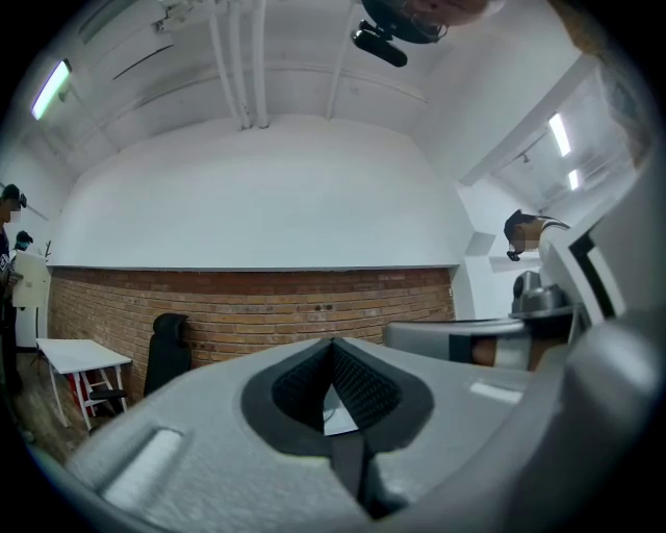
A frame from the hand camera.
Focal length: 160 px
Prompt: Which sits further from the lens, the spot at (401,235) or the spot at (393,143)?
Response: The spot at (393,143)

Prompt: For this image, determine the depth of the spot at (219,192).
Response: 89.7 centimetres

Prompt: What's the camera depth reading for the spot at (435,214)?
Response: 120.3 centimetres

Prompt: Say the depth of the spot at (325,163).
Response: 112.1 centimetres

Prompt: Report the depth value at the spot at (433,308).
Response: 110.6 centimetres

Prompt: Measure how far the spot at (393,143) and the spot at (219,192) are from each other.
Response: 176.7 centimetres

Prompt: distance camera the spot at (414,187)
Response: 124.5 centimetres

